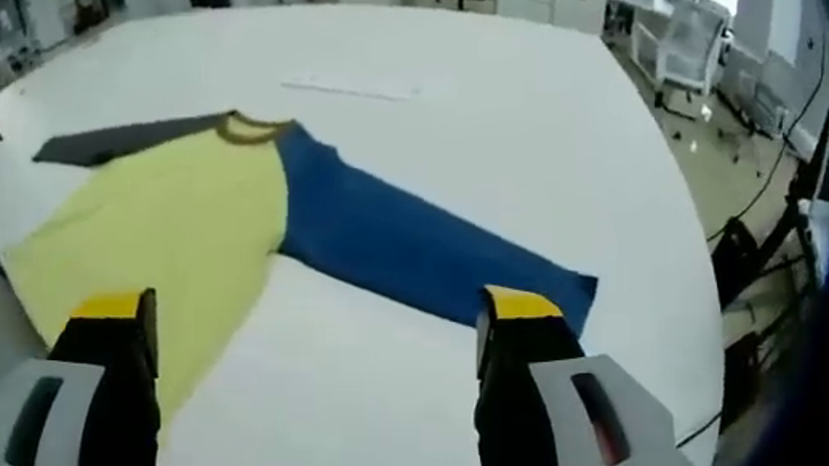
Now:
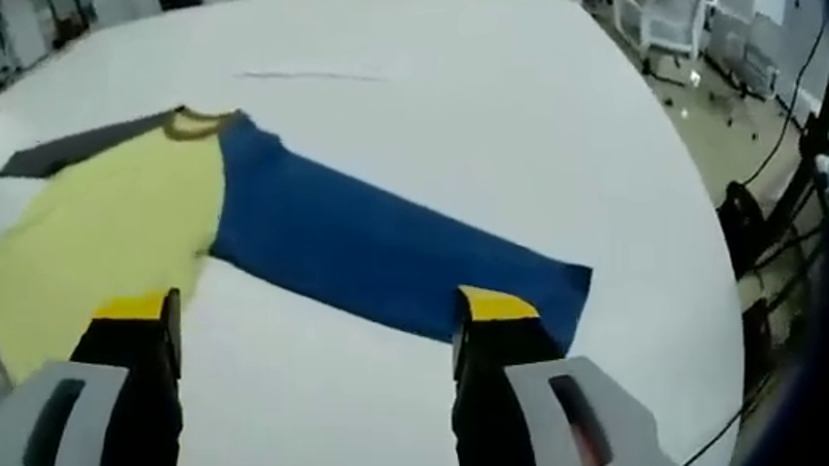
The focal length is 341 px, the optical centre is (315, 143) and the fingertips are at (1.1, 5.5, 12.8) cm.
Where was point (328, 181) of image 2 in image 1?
[382, 193]
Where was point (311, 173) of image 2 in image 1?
[367, 185]
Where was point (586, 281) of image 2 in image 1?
[592, 289]
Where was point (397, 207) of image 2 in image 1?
[438, 217]
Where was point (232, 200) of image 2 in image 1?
[296, 206]
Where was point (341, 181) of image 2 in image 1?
[393, 193]
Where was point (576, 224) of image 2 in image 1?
[585, 241]
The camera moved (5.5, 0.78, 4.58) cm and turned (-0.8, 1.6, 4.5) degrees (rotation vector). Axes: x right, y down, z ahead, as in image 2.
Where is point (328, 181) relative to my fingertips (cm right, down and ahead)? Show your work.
Match in image 1: (382, 193)
Lens distortion: small
With the camera's turn undone = (382, 193) rotated by (0.8, -1.6, -4.5) degrees = (376, 183)
Shift in x = 376 - 328 = 48 px
Pixels from centre = 376 - 315 = 61 px
Depth = (focal length × move right - pixels from centre × move ahead) / shift = (341 × 5.5 - 61 × 4.58) / 48 = (1875.5 - 279.38) / 48 = 1596.12 / 48 = 33.3 cm
Right of the camera = (x - centre x) × depth / focal length = (328 - 315) × 33.3 / 341 = 1.3 cm
Down from the camera = (y - centre y) × depth / focal length = (181 - 143) × 33.3 / 341 = 3.7 cm
Offset = (right, down, depth) - fingertips = (1.3, 3.7, 33.3) - (1.1, 5.5, 12.8) = (0.2, -1.8, 20.5) cm
If I closed now, would that point be between the fingertips? no
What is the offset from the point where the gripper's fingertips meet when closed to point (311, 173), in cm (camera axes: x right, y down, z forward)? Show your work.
Match in image 1: (367, 185)
Lens distortion: small
With the camera's turn undone = (367, 185) rotated by (0.8, -1.6, -4.5) degrees = (360, 176)
Shift in x = 360 - 311 = 49 px
Pixels from centre = 360 - 315 = 45 px
Depth = (focal length × move right - pixels from centre × move ahead) / shift = (341 × 5.5 - 45 × 4.58) / 49 = (1875.5 - 206.1) / 49 = 1669.4 / 49 = 34.1 cm
Right of the camera = (x - centre x) × depth / focal length = (311 - 315) × 34.1 / 341 = -0.4 cm
Down from the camera = (y - centre y) × depth / focal length = (173 - 143) × 34.1 / 341 = 3.0 cm
Offset = (right, down, depth) - fingertips = (-0.4, 3.0, 34.1) - (1.1, 5.5, 12.8) = (-1.5, -2.5, 21.3) cm
If I closed now, would that point be between the fingertips? no
